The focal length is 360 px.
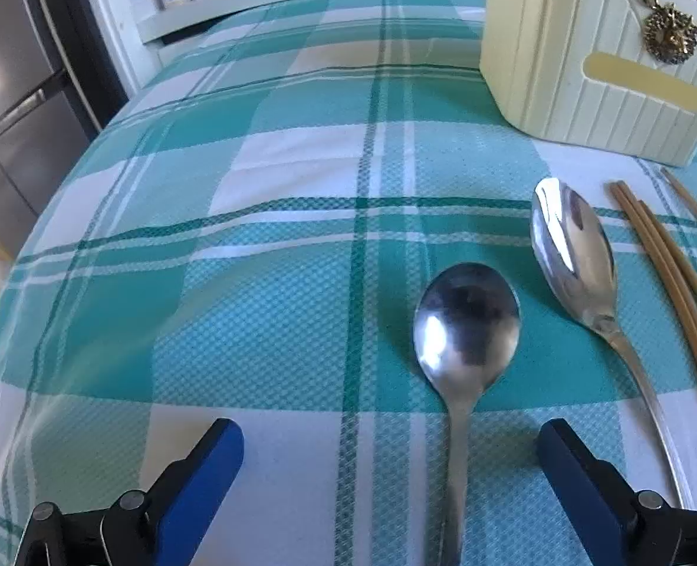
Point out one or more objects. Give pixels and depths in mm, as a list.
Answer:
- cream holder (604, 49): 125 mm
- round spoon (466, 320): 113 mm
- checked cloth (274, 296): 141 mm
- oval spoon (572, 252): 117 mm

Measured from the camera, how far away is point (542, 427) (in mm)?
94

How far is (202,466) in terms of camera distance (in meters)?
0.083

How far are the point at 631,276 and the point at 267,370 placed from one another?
0.523 ft

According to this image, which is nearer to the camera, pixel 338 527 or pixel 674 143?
pixel 338 527

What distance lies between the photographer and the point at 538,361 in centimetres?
11.4

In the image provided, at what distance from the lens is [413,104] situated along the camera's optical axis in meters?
0.217

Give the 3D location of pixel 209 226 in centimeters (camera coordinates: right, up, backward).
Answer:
(-7.0, 2.9, -17.2)

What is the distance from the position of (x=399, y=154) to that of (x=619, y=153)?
5.78 inches

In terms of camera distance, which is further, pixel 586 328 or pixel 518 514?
pixel 586 328

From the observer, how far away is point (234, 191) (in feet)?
0.604

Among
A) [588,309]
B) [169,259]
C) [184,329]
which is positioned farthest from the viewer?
[169,259]

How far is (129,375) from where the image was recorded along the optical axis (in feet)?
0.428

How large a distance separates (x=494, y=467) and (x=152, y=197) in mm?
223

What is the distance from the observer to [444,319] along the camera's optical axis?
0.376 ft

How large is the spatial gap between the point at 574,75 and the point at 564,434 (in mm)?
179

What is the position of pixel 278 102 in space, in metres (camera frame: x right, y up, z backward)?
(-0.053, 0.131, -0.239)

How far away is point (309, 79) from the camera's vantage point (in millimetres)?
257
